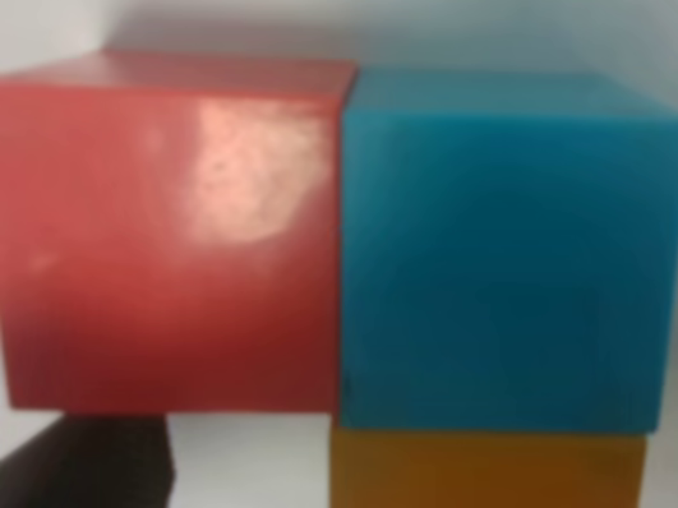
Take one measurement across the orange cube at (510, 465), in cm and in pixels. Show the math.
Real size ≈ 4.2 cm
Opposite edges: (330, 465), (644, 465)
Apparent size = 644 - 330 = 314 px
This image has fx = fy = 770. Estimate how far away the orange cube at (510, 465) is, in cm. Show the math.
Distance from the camera = focal length · real size / apparent size = 770 · 4.2 / 314 = 10.3 cm
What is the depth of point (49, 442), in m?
0.09
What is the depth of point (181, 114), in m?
0.09
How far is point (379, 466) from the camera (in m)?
0.10
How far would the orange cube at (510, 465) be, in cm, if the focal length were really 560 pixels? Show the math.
Distance from the camera = focal length · real size / apparent size = 560 · 4.2 / 314 = 7.5 cm
